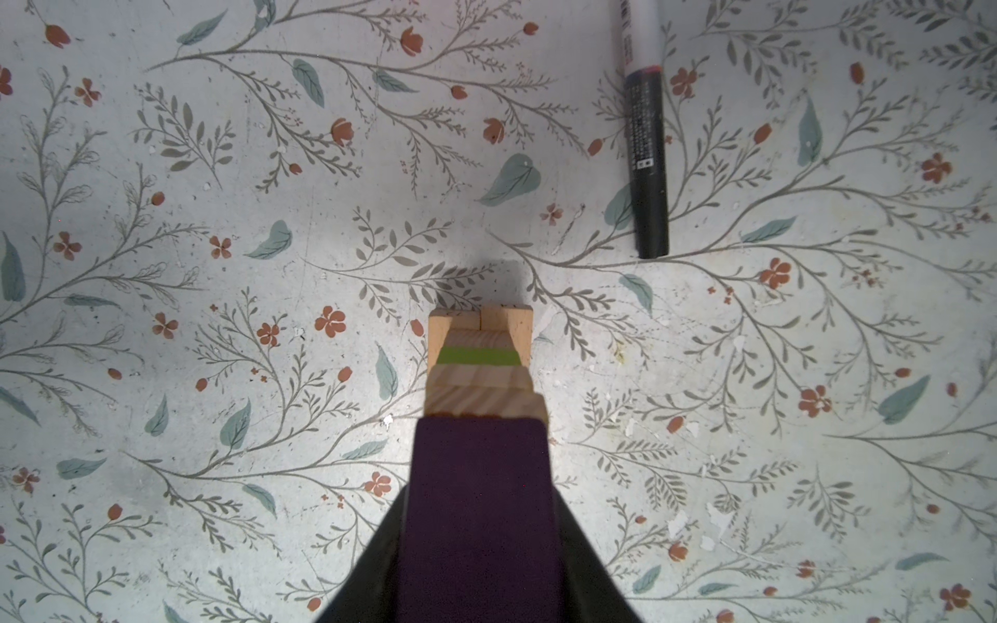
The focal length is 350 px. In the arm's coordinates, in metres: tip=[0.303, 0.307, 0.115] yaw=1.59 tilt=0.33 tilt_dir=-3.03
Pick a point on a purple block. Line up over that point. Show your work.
Purple block: pixel (481, 517)
Going straight down, the gripper lands at: (483, 372)
Offset right in the picture ≈ 0.002 m
Offset up in the picture ≈ 0.018 m (measured in the arm's xy plane; from this camera angle, the point appears below the landing spot)
Picture right, in the arm's axes = (cos(yaw), sin(yaw)) = (cos(1.59), sin(1.59)) = (-0.019, 1.000)
Picture up, in the arm's axes = (-sin(yaw), cos(yaw)) = (-1.000, -0.019)
Move = offset right · picture right + offset up · picture up = 0.002 · (-0.019, 1.000) + 0.018 · (-1.000, -0.019) = (-0.018, 0.002) m
New position = tip + move = (0.303, 0.307) + (-0.018, 0.002) = (0.285, 0.309) m
Length of the move = √((-0.018)² + 0.002²) = 0.018 m
Lined up before moving (within 0.02 m)? 0.018 < 0.02, so yes
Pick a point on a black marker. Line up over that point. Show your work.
Black marker: pixel (645, 151)
Going straight down, the gripper lands at: (483, 372)
Offset right in the picture ≈ 0.077 m
Offset up in the picture ≈ 0.109 m
Picture right, in the arm's axes = (cos(yaw), sin(yaw)) = (cos(1.59), sin(1.59)) = (-0.019, 1.000)
Picture up, in the arm's axes = (-sin(yaw), cos(yaw)) = (-1.000, -0.019)
Move = offset right · picture right + offset up · picture up = 0.077 · (-0.019, 1.000) + 0.109 · (-1.000, -0.019) = (-0.110, 0.075) m
New position = tip + move = (0.303, 0.307) + (-0.110, 0.075) = (0.193, 0.382) m
Length of the move = √((-0.110)² + 0.075²) = 0.133 m
Lined up before moving (within 0.02 m)? 0.133 ≥ 0.02, so no
